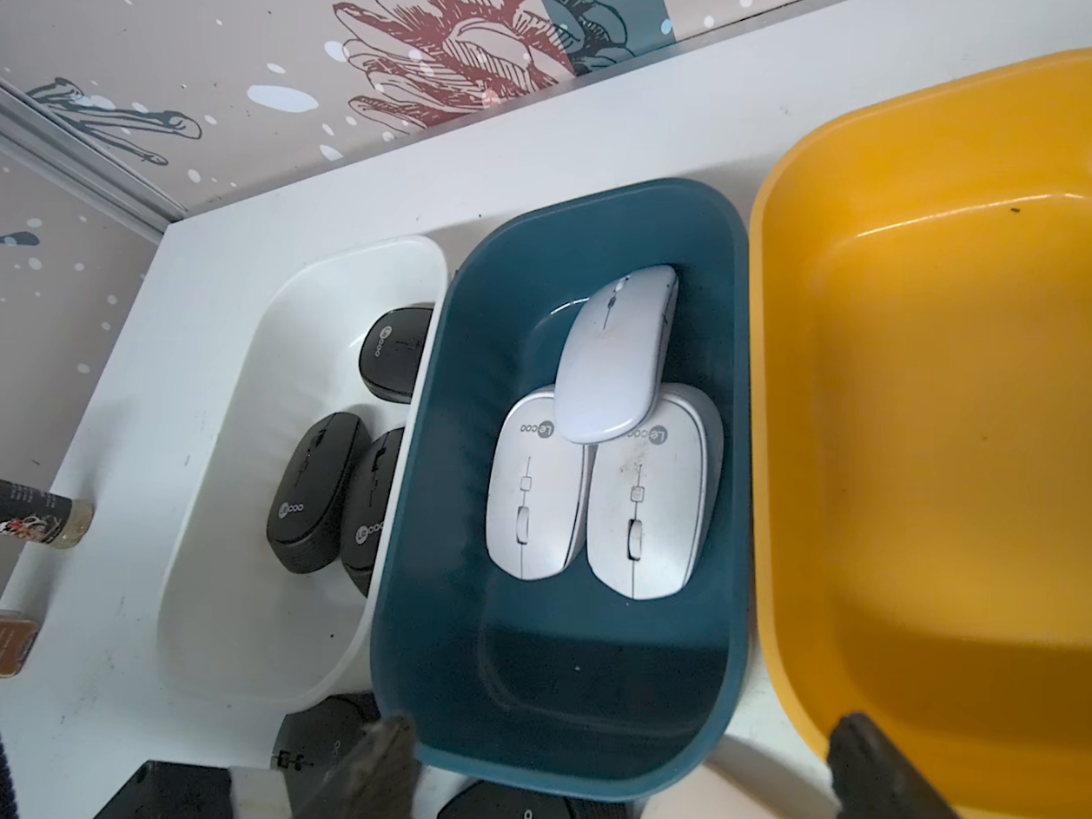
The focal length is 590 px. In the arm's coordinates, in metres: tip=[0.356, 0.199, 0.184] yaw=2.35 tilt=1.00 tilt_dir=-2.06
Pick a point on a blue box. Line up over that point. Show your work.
Blue box: pixel (425, 438)
Going straight down, the gripper lands at: (805, 737)
Error right in the picture: about -0.158 m
Error up in the picture: about 0.123 m
Picture right, in the arm's axes = (cos(yaw), sin(yaw)) = (cos(2.35), sin(2.35)) = (-0.703, 0.711)
Picture up, in the arm's axes = (-sin(yaw), cos(yaw)) = (-0.711, -0.703)
Move = error right * picture right + error up * picture up = -0.158 * (-0.703, 0.711) + 0.123 * (-0.711, -0.703) = (0.024, -0.199) m
Target = tip + move = (0.356, 0.199) + (0.024, -0.199) = (0.380, 0.000) m
Distance to move = sqrt(0.024^2 + (-0.199)^2) = 0.200 m
Lined up to begin with (within 0.02 m)? 0.200 >= 0.02, so no
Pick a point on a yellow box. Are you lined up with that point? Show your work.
Yellow box: pixel (788, 346)
Going straight down, the gripper lands at: (805, 737)
Error right in the picture: about 0.017 m, ignoring height (the point only appears left of the landing spot because of the viewpoint)
Error up in the picture: about 0.147 m
Picture right, in the arm's axes = (cos(yaw), sin(yaw)) = (cos(2.35), sin(2.35)) = (-0.703, 0.711)
Picture up, in the arm's axes = (-sin(yaw), cos(yaw)) = (-0.711, -0.703)
Move = error right * picture right + error up * picture up = 0.017 * (-0.703, 0.711) + 0.147 * (-0.711, -0.703) = (-0.116, -0.091) m
Target = tip + move = (0.356, 0.199) + (-0.116, -0.091) = (0.240, 0.108) m
Distance to move = sqrt((-0.116)^2 + (-0.091)^2) = 0.147 m
Lined up (within 0.02 m)? 0.147 >= 0.02, so no
